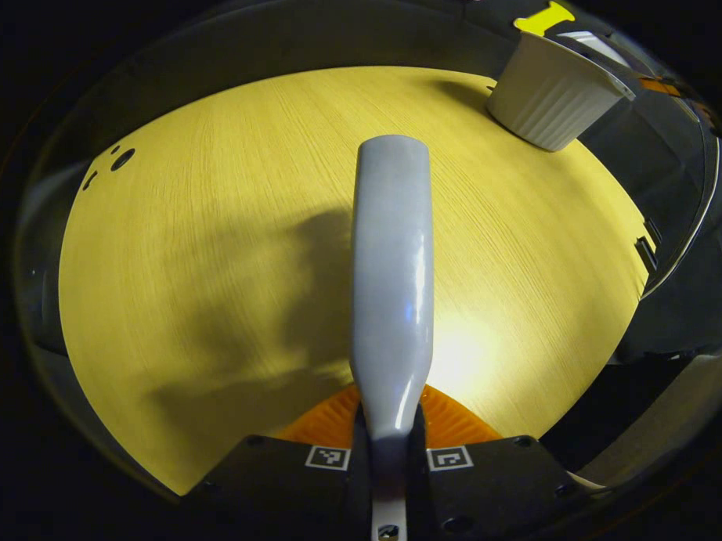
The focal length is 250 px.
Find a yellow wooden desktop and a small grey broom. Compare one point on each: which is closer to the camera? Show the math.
Yellow wooden desktop: pixel (203, 243), depth ≈ 15.3 cm
Small grey broom: pixel (392, 267), depth ≈ 9.9 cm
Depths: 9.9 < 15.3
Answer: small grey broom
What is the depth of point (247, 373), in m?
0.134
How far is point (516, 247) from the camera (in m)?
0.204
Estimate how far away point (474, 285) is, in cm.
18.3
